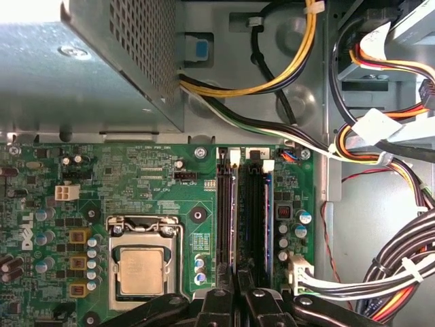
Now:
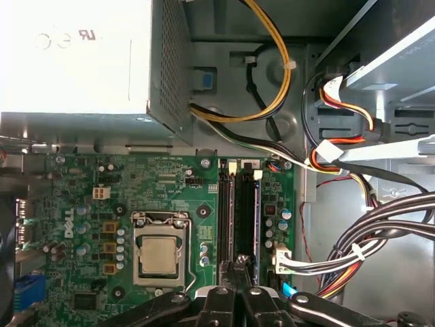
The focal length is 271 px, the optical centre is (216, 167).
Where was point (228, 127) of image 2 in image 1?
[229, 106]
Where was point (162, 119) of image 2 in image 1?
[115, 60]
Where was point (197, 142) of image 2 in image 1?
[190, 126]
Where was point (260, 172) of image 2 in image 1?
[271, 162]
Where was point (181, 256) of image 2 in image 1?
[170, 272]
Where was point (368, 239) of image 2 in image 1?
[424, 252]
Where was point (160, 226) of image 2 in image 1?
[142, 234]
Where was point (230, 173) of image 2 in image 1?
[232, 164]
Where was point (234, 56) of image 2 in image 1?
[234, 20]
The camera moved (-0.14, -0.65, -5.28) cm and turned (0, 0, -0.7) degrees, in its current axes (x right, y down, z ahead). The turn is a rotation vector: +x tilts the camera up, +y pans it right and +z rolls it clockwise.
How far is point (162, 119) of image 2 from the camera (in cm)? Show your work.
In image 1: (115, 60)
Lens distortion: small
Corrected for the turn = (115, 60) rotated by (0, 0, 0.7) degrees = (116, 59)
Disparity in y = 59 - 119 = -60 px
Pixels from centre = 59 - 167 = -108 px
Depth = (focal length * move down - pixels from centre * move ahead) / disparity = (271 * (-0.65) - (-108) * (-5.28)) / (-60) = (-176.15 - 570.24) / (-60) = -746.39 / (-60) = 12.4 cm
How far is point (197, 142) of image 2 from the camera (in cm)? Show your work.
In image 1: (190, 126)
Lens distortion: small
Corrected for the turn = (190, 126) rotated by (0, 0, 0.7) degrees = (191, 126)
Disparity in y = 126 - 142 = -16 px
Pixels from centre = 126 - 167 = -41 px
Depth = (focal length * move down - pixels from centre * move ahead) / disparity = (271 * (-0.65) - (-41) * (-5.28)) / (-16) = (-176.15 - 216.48) / (-16) = -392.63 / (-16) = 24.5 cm
